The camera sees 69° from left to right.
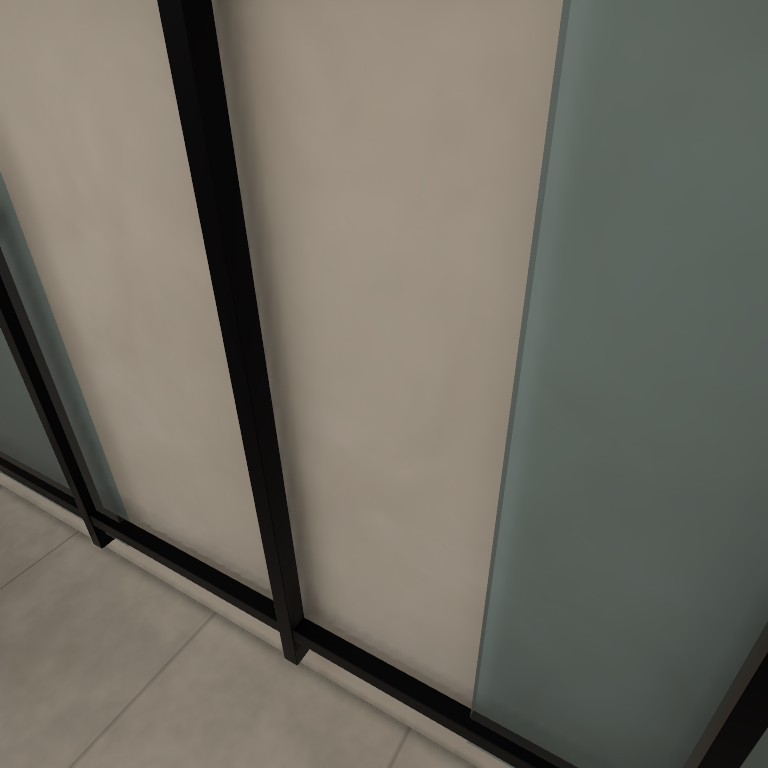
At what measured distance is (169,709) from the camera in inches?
68.80

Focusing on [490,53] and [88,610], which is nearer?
[490,53]

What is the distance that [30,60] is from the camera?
1137 mm

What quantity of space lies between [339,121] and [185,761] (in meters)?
1.77

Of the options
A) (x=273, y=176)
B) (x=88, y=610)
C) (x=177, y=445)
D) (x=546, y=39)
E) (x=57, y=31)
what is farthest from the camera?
(x=88, y=610)

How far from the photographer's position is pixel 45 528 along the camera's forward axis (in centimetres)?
239.9

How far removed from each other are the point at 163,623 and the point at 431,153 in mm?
1903

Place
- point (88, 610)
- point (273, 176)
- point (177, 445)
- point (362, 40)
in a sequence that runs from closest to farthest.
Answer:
point (362, 40) → point (273, 176) → point (177, 445) → point (88, 610)

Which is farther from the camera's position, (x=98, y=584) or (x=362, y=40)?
(x=98, y=584)

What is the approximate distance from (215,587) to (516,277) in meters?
1.37

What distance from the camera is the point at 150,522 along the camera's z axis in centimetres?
195.1

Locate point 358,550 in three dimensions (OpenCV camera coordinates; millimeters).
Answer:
(-63, 413, 1378)

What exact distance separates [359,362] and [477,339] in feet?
0.85

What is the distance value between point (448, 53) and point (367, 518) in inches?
37.30

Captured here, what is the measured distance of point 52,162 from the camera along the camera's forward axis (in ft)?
4.13

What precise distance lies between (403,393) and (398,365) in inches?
2.34

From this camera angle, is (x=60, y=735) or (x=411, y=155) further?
(x=60, y=735)

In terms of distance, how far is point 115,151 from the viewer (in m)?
1.14

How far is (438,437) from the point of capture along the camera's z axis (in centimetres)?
106.0

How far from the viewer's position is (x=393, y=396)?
42.07 inches

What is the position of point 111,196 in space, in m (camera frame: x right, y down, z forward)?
(-0.595, -0.409, 1.212)

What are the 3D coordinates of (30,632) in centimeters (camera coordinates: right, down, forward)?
(-126.1, 88.7, 198.1)

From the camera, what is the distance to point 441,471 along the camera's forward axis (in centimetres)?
109.9
